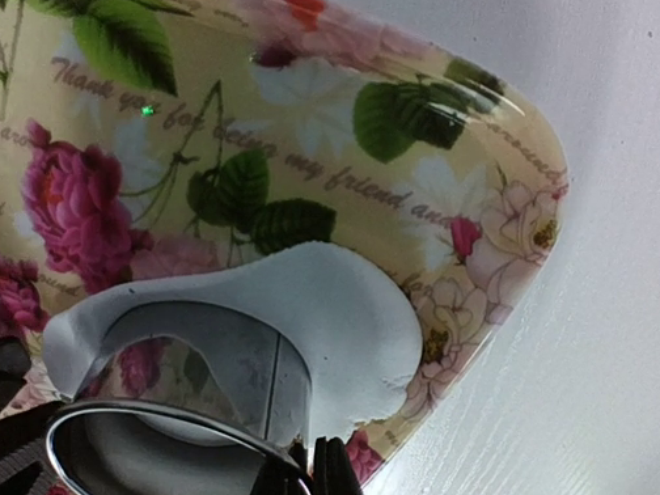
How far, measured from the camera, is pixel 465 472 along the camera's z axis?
0.456ft

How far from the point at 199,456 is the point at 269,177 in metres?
0.073

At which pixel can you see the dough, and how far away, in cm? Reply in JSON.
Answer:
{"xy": [337, 312], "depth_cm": 9.8}

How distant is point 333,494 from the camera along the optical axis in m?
0.071

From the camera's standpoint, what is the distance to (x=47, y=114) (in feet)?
0.258

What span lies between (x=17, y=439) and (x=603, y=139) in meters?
0.144

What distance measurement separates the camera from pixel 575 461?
0.455 ft

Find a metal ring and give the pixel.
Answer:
[186, 430]

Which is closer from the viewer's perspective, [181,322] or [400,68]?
[400,68]

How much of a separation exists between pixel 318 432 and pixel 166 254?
0.060 meters

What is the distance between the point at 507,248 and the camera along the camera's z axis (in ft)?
0.267

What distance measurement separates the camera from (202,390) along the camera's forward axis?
0.079m

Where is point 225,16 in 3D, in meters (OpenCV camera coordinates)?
(-0.017, -0.038, 0.066)

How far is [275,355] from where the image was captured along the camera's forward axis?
95 millimetres

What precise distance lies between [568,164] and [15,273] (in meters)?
0.135

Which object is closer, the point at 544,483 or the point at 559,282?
the point at 559,282

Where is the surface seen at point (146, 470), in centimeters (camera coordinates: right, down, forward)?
(-4.6, 5.7, 9.9)

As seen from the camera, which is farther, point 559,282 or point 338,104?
point 559,282

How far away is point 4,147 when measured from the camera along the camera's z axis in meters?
0.082
